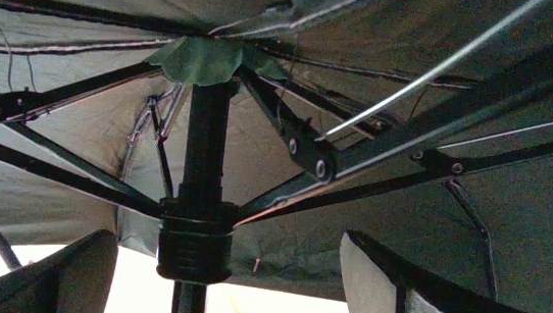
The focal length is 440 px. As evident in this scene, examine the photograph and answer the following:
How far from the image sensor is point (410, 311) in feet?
0.29

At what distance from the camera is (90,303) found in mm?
119

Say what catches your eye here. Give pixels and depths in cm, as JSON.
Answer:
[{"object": "black runner", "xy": [195, 238], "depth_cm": 15.7}]

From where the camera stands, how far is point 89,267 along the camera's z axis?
118 millimetres

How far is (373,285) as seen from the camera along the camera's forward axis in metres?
0.11

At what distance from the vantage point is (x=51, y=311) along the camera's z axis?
94 mm
